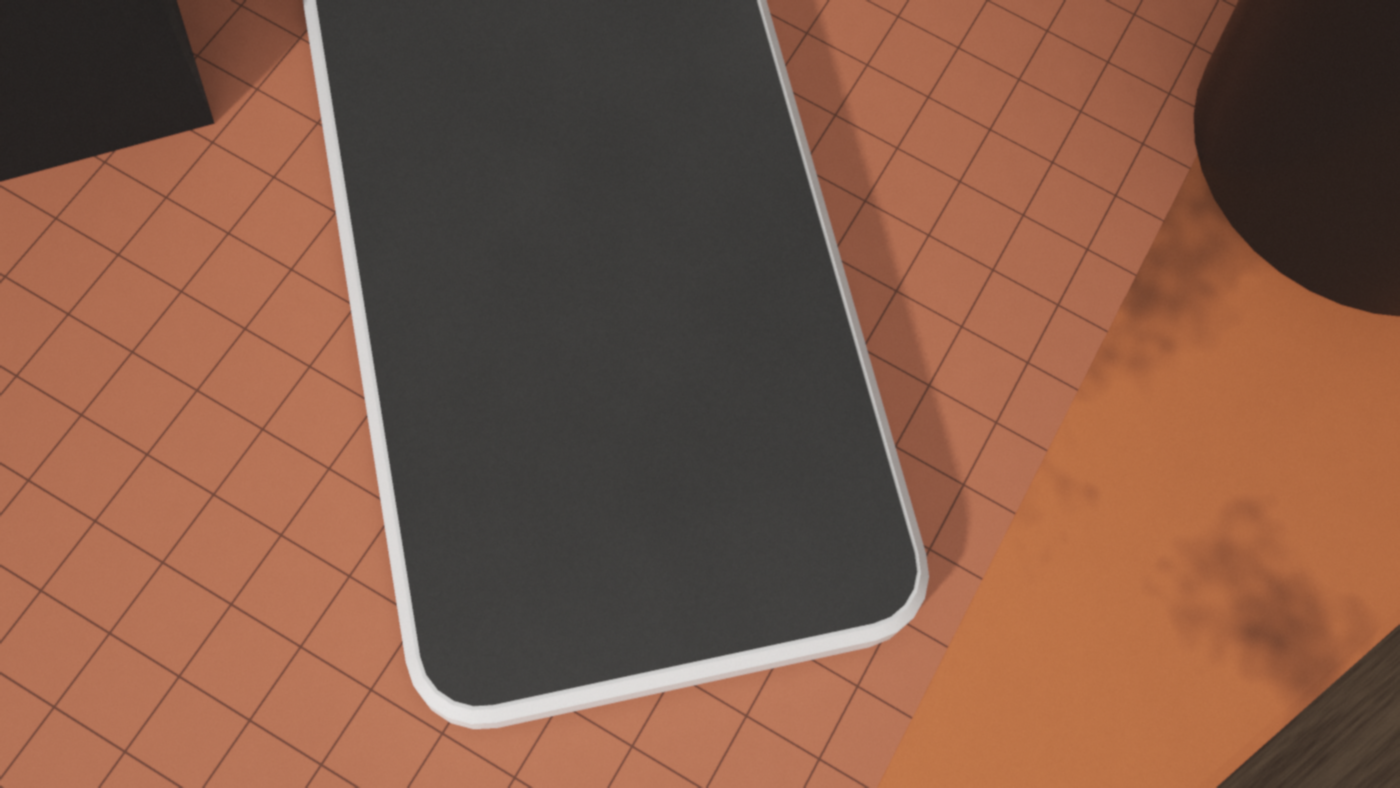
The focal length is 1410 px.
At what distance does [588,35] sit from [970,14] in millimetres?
66

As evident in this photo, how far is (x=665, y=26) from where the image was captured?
8.79 inches

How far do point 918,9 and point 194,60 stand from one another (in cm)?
11.8

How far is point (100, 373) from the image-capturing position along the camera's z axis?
204 millimetres

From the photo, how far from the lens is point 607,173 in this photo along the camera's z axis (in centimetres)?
21.3

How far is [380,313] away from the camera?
20.2cm

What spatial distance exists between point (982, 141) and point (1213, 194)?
0.038 meters

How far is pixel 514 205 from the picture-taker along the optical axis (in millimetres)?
210

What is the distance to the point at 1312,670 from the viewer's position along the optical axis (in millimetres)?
203

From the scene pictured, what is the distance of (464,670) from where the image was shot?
18.5 cm

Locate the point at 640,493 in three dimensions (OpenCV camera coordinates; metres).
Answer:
(-0.008, 0.014, 0.195)

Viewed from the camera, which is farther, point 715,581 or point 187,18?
point 187,18

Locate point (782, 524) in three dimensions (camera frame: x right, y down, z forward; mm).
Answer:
(11, 18, 195)

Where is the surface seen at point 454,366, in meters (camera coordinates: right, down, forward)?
(-0.035, -0.004, 0.200)

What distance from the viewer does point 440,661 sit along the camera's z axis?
0.185m

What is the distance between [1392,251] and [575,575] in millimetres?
126

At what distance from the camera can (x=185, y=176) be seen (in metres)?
0.216

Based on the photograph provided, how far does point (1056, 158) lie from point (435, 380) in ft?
0.350

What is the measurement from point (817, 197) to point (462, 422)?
0.209 ft
